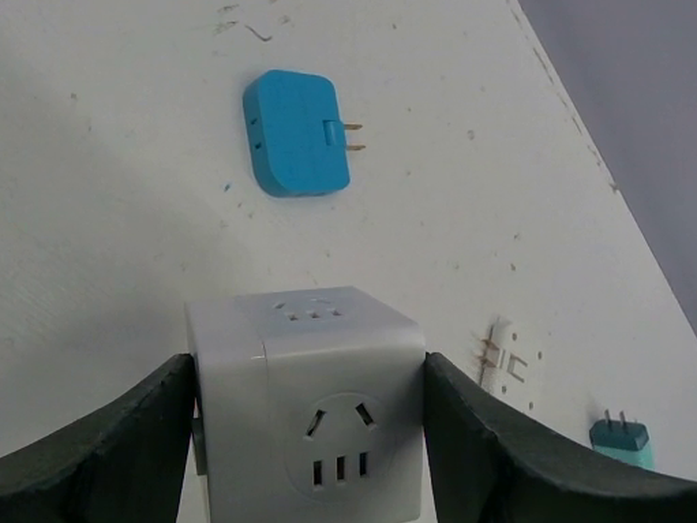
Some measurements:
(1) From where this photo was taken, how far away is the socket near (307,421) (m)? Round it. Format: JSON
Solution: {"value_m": 0.13}
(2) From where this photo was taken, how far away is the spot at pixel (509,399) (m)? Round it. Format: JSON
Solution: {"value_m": 0.37}
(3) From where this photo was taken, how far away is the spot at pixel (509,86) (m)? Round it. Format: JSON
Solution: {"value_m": 0.45}
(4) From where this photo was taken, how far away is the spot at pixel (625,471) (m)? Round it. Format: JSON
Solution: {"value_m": 0.07}
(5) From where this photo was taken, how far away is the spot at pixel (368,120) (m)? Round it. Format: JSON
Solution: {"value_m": 0.34}
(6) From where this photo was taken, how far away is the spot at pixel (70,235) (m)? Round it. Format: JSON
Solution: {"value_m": 0.22}
